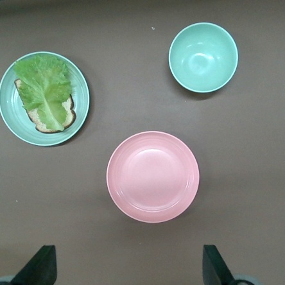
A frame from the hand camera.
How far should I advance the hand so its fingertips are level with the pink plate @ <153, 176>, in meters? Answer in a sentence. Only counting the approach direction, the pink plate @ <153, 176> is forward of the fingertip plane by 0.389 m.
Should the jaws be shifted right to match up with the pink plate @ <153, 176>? yes
